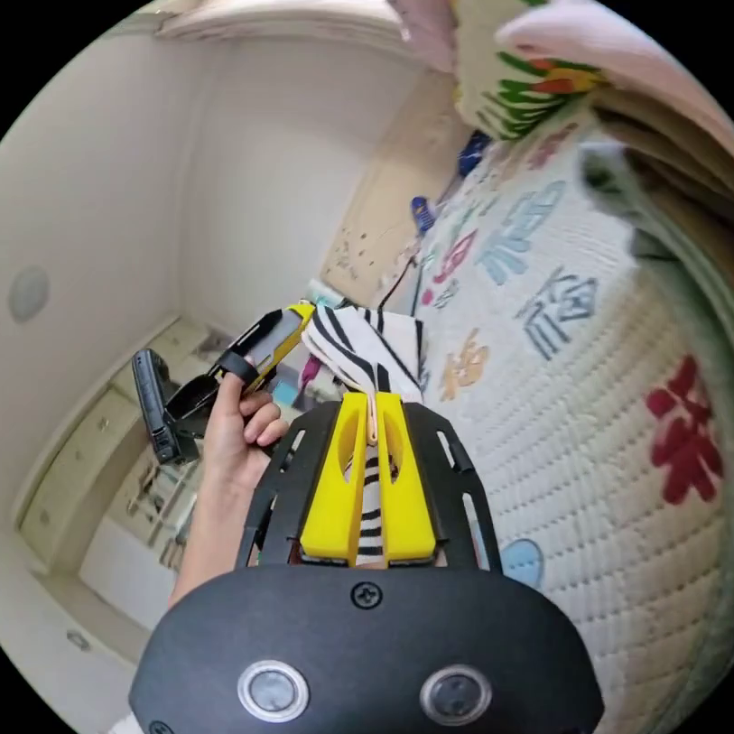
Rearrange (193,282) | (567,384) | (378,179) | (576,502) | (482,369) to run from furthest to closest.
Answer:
(193,282), (378,179), (482,369), (567,384), (576,502)

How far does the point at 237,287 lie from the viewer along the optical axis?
12.041 ft

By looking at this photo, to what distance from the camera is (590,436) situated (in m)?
0.147

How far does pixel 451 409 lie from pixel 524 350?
14.4cm

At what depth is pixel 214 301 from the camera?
3923mm

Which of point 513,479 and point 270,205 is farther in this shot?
point 270,205

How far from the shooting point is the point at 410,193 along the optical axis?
2.385 meters

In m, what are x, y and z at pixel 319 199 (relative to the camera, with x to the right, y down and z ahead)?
(-0.567, -2.009, 2.702)

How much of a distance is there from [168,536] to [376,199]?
5.361m

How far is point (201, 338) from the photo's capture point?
421.2cm

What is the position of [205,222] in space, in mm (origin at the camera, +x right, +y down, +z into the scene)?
(-2385, -2228, 3075)

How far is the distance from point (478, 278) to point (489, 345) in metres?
0.241

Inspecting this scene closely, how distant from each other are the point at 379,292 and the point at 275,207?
5.919 ft

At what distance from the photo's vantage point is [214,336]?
14.211 ft

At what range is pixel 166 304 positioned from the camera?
3.861 meters

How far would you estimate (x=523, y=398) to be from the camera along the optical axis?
243 millimetres

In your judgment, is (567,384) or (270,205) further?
(270,205)

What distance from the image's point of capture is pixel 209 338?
4.301 m

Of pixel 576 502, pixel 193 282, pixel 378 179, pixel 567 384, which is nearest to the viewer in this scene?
pixel 576 502

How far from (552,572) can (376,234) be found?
312.2 cm

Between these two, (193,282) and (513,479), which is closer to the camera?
(513,479)

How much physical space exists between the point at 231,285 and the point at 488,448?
14.280 ft

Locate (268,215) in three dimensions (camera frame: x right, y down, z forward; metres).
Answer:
(-1.272, -2.011, 2.917)
